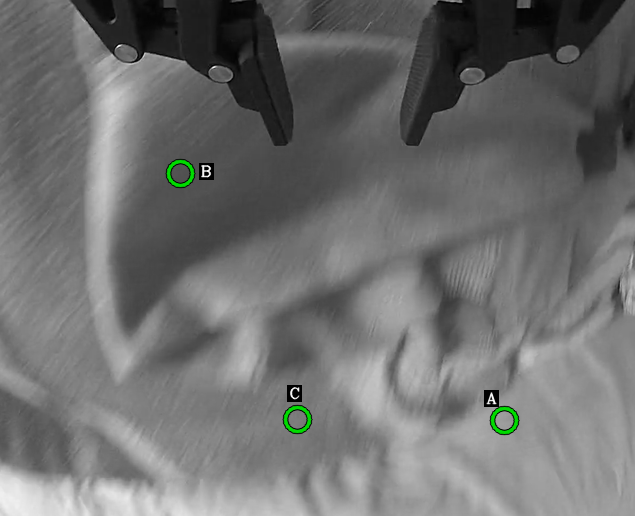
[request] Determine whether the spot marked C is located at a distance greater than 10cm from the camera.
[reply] yes
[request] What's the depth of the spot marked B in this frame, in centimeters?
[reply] 14.6cm
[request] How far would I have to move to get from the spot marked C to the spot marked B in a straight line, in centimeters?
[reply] 27.1cm
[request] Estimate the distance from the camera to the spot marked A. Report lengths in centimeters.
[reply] 33.5cm
